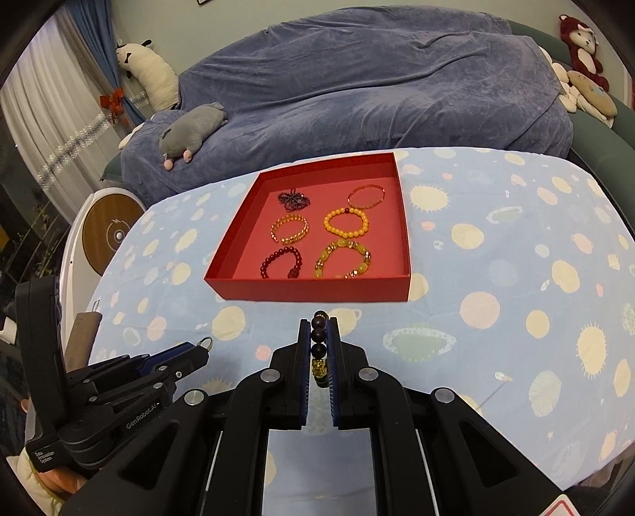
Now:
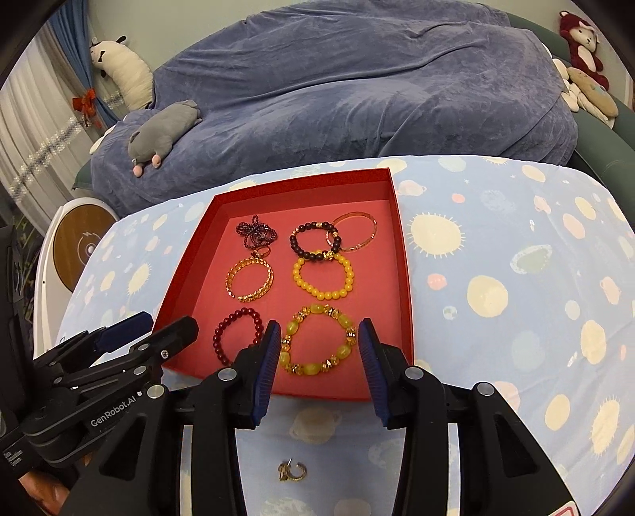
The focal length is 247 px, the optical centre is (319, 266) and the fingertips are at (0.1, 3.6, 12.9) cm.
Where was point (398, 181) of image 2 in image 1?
[401, 165]
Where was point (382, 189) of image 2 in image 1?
[389, 168]
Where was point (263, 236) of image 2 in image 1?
[299, 201]
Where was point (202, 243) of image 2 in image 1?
[250, 208]
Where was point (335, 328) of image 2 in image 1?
[356, 254]
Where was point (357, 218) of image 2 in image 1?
[370, 189]
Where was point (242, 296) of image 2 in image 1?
[284, 238]
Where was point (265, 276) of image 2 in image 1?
[302, 226]
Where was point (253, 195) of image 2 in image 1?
[291, 173]
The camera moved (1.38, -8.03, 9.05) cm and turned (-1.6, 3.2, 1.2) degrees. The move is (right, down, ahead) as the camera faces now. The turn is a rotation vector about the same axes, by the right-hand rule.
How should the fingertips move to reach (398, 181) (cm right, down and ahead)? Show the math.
Same point in image 1: (401, 165)
Lens distortion: too large to triangulate
Estimated depth ≈ 31.5 cm
Right of the camera ≈ 11.0 cm
Down from the camera ≈ -11.8 cm
Offset = (right, down, depth) − fingertips = (11.0, -11.8, 31.5) − (0.1, 3.6, 12.9) = (10.9, -15.4, 18.6) cm
Is that point where the fingertips would close? no
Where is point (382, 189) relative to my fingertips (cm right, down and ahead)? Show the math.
Same point in image 1: (389, 168)
Lens distortion: too large to triangulate
Estimated depth ≈ 28.5 cm
Right of the camera ≈ 7.8 cm
Down from the camera ≈ -9.5 cm
Offset = (right, down, depth) − fingertips = (7.8, -9.5, 28.5) − (0.1, 3.6, 12.9) = (7.7, -13.1, 15.6) cm
Is that point where the fingertips would close? no
